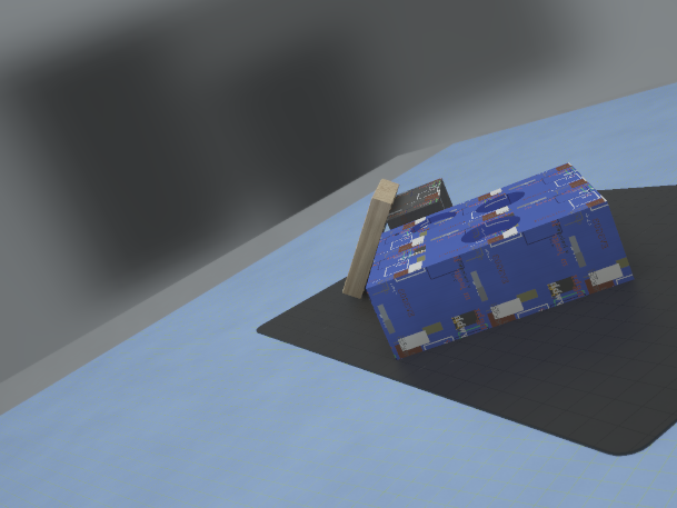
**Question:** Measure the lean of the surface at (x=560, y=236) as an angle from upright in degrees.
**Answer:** 0

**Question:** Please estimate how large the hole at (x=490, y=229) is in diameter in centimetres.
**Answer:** 3.8

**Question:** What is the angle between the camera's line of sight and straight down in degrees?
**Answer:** 78

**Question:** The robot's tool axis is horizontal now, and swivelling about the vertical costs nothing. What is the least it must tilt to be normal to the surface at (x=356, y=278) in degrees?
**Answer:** 0

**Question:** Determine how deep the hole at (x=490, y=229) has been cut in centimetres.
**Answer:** 0.8

